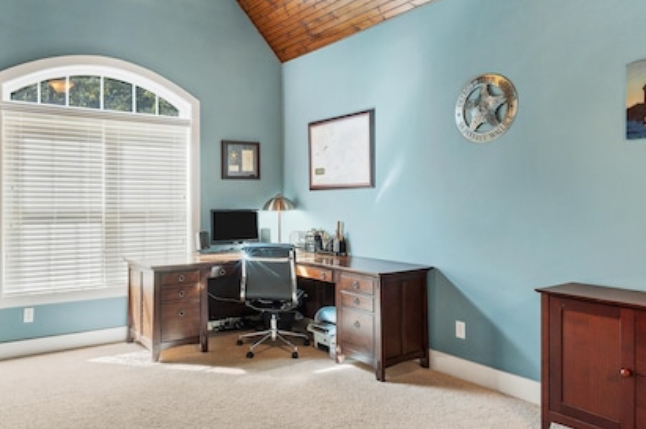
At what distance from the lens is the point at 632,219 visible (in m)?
2.92

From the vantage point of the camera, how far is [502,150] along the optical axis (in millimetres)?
3478

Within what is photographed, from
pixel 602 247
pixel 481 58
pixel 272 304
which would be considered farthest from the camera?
pixel 272 304

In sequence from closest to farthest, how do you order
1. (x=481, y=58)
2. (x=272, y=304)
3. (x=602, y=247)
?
(x=602, y=247) → (x=481, y=58) → (x=272, y=304)

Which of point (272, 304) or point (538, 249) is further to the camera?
point (272, 304)

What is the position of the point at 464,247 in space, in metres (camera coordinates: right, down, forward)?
(0.99, 0.24, 3.69)

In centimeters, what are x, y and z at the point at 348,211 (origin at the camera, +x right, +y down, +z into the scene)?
(21, -3, 460)

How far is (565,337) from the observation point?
9.00 ft

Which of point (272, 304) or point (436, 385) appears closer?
point (436, 385)

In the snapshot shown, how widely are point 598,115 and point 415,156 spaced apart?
1292mm

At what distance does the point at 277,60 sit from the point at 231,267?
2416 millimetres

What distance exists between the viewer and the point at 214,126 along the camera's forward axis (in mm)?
4914

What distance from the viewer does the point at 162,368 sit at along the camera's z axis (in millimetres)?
3658

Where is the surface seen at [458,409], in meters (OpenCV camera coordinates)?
(0.81, 1.20, 3.14)

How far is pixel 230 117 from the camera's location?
502 cm

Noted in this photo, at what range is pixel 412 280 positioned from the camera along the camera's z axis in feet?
12.5

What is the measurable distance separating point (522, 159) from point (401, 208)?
1044mm

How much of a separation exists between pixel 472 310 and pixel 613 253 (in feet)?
3.23

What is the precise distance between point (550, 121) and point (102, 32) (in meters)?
3.63

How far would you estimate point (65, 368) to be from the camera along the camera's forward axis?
3.55m

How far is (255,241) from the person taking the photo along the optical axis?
16.5 ft

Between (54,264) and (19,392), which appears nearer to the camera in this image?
(19,392)

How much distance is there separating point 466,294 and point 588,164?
1173 mm
